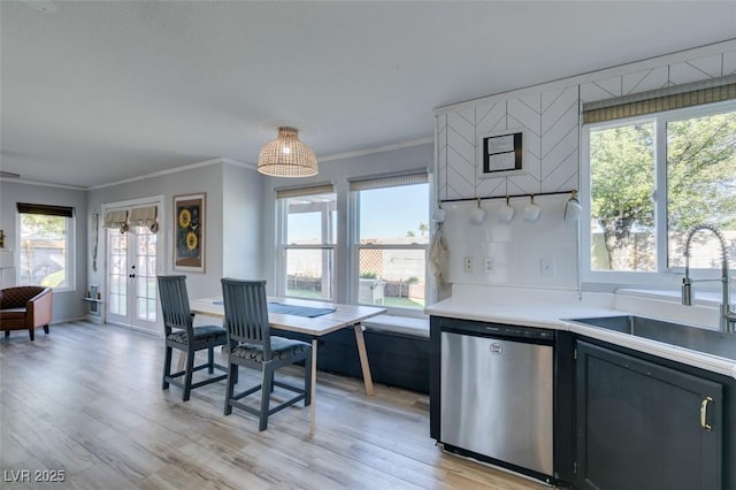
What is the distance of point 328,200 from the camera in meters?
3.97

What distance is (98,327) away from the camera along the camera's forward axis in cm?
528

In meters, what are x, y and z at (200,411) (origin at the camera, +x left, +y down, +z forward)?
(1.29, 1.28, 2.54)

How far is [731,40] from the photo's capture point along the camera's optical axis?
1777 mm

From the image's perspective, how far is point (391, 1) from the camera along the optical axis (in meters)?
1.47

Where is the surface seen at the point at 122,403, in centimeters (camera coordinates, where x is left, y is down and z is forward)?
(198, 127, 265)

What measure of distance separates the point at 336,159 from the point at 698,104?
3029 millimetres

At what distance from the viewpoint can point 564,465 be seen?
5.51 ft

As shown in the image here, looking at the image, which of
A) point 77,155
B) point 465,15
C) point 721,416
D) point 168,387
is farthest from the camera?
point 77,155

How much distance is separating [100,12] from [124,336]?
4.58 m

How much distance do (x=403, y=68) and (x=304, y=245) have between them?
2.57 m

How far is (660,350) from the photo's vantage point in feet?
4.20

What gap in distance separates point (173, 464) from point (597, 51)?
3.40m

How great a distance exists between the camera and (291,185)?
13.7 ft

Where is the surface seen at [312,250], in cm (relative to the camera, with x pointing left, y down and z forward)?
(69, 6, 408)

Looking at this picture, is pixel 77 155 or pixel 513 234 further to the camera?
pixel 77 155

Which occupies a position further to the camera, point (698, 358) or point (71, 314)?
point (71, 314)

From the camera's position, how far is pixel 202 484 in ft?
5.68

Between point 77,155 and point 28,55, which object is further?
point 77,155

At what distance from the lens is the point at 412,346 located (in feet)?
9.39

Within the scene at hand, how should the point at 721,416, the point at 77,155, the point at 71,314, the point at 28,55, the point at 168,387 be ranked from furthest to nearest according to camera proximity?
the point at 71,314, the point at 77,155, the point at 168,387, the point at 28,55, the point at 721,416

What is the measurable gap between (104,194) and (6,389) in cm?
371

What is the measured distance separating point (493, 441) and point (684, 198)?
1.84 meters
